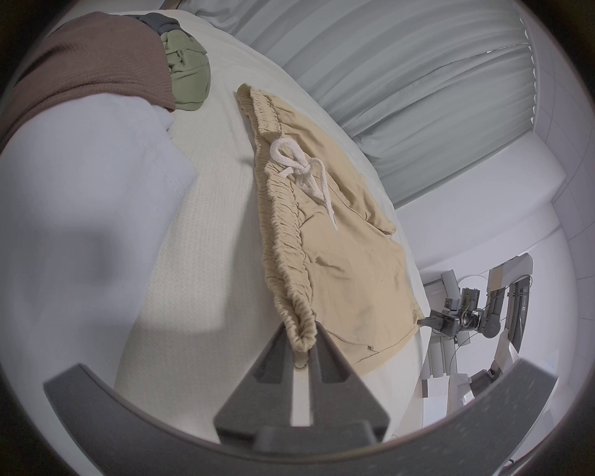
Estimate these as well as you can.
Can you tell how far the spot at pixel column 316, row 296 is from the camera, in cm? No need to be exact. 11 centimetres
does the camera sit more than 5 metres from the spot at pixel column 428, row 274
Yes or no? no
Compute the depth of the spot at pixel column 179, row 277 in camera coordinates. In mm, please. 71 millimetres
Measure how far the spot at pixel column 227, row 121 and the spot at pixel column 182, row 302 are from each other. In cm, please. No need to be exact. 18 centimetres
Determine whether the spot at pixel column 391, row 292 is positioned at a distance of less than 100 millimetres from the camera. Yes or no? no
